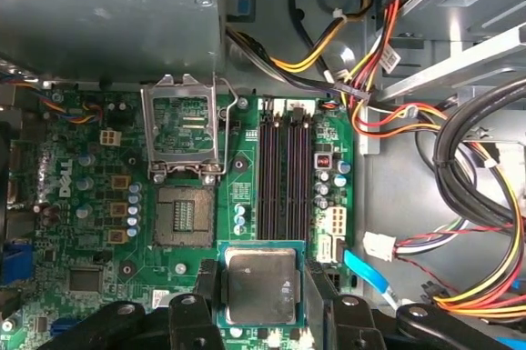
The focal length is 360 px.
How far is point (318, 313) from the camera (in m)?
0.119
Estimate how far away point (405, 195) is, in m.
0.269
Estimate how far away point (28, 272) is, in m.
0.241
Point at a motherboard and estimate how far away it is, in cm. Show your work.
Location: (122, 232)
Endpoints: (35, 218), (353, 218)
Size in the image = 353 - 35 = 318 px
Physical size ≈ 22.2 cm
Depth = focal length · physical size / size in the image = 360 · 22.2 / 318 = 25.1 cm
